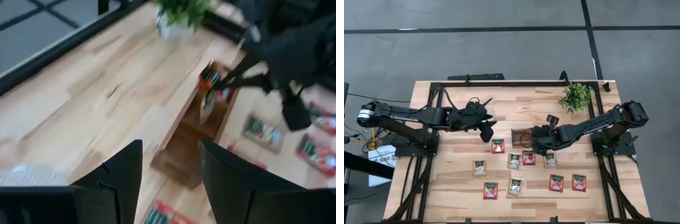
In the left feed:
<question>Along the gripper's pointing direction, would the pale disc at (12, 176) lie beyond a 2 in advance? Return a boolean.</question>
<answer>True</answer>
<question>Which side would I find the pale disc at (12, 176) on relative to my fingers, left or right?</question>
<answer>Left</answer>
